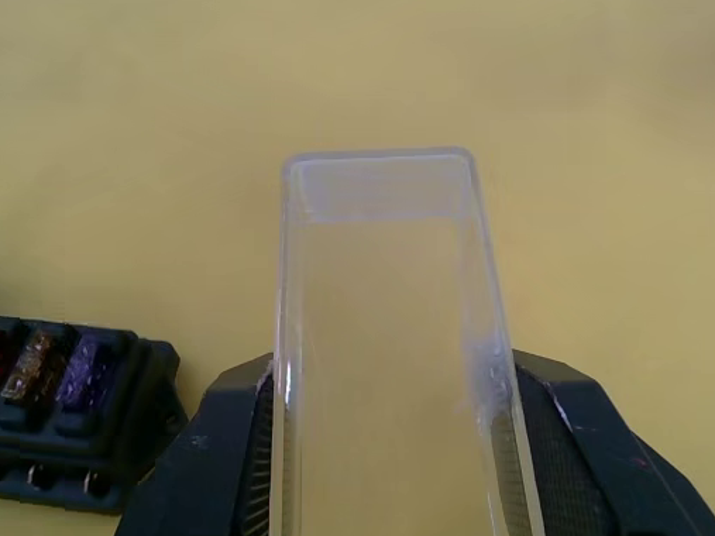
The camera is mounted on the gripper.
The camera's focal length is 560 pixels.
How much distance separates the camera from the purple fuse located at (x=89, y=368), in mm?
136
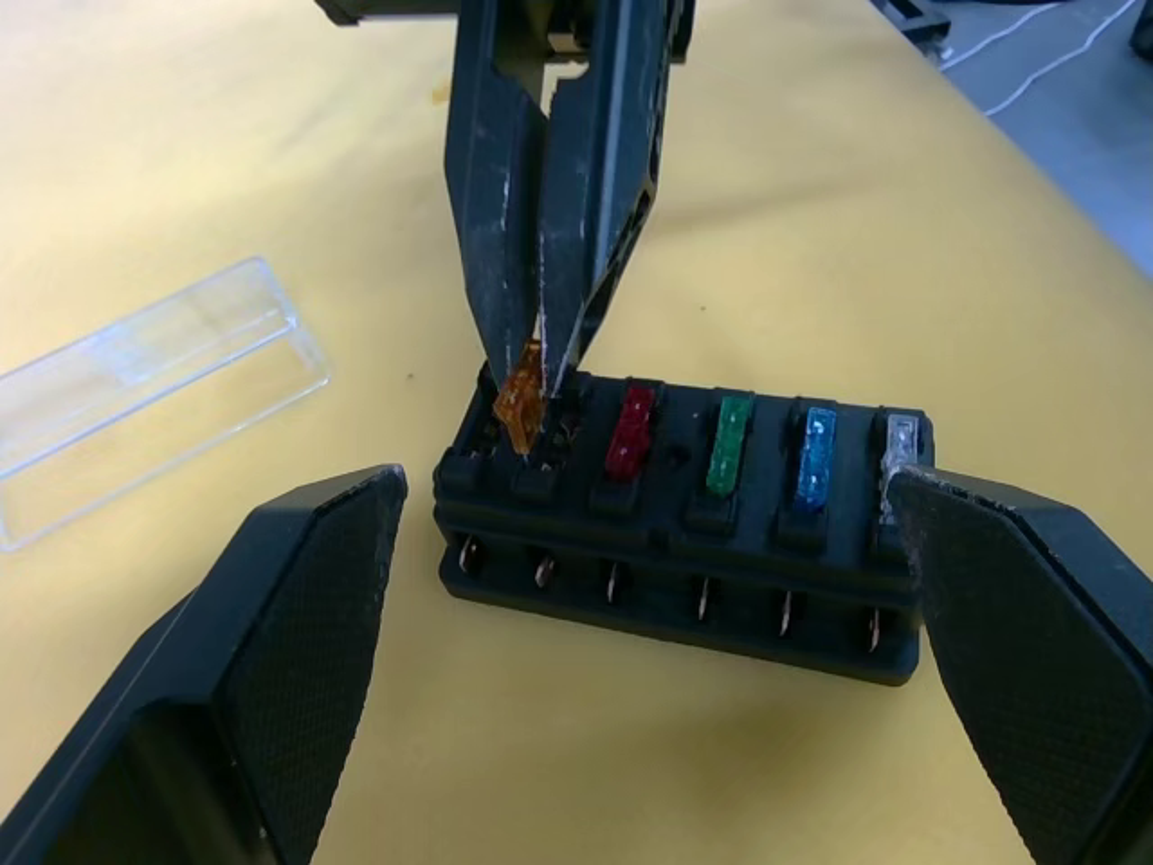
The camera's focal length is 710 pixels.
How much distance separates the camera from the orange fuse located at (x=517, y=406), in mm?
123
